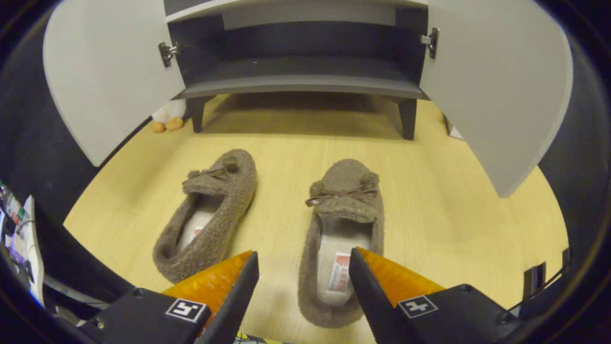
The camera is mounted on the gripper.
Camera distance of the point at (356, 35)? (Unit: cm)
45.7 centimetres.
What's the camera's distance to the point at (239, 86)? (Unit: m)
0.326 metres.
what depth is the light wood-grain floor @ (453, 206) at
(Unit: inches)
10.6 inches.
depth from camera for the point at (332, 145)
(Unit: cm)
38.0 centimetres.
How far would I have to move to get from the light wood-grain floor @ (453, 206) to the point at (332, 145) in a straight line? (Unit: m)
0.244 metres.
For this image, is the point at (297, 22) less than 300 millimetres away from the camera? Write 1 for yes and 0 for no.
0
